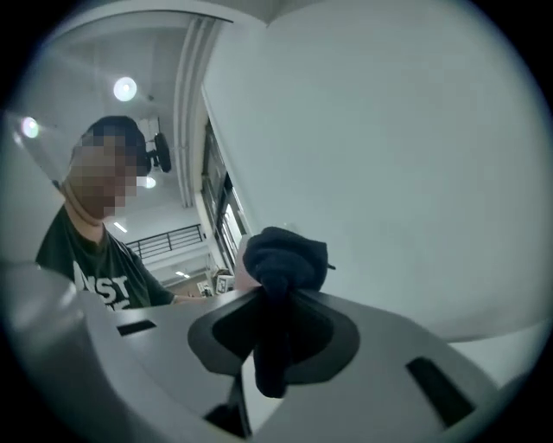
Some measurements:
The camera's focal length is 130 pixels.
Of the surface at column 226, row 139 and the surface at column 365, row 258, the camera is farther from the surface at column 226, row 139.
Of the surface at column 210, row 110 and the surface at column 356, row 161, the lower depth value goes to the surface at column 356, row 161.
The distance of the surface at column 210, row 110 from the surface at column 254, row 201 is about 155.6 centimeters.
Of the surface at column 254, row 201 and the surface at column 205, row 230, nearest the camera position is the surface at column 254, row 201.
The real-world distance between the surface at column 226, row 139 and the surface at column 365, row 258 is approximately 136.8 centimeters.
